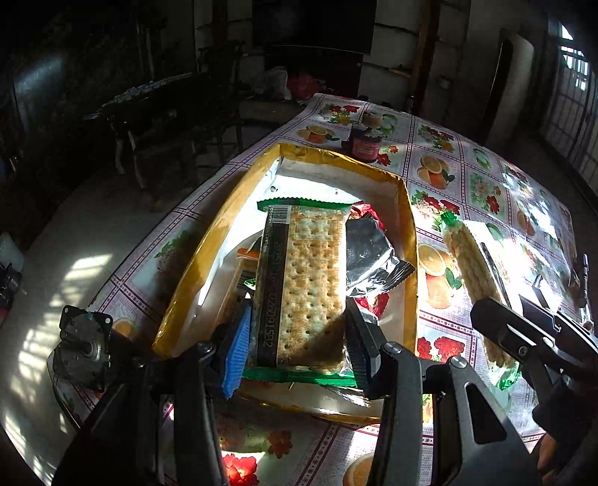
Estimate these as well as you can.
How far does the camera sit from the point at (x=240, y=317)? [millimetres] I'd estimate 98mm.
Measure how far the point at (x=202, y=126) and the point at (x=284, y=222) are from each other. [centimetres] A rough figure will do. ~185cm
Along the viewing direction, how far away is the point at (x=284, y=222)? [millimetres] 129mm, roughly.
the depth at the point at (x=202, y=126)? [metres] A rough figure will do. It's roughly 1.54m from the lens.
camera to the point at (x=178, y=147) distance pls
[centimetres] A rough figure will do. The camera is 127cm from the point at (x=178, y=147).
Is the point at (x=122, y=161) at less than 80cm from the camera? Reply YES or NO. NO
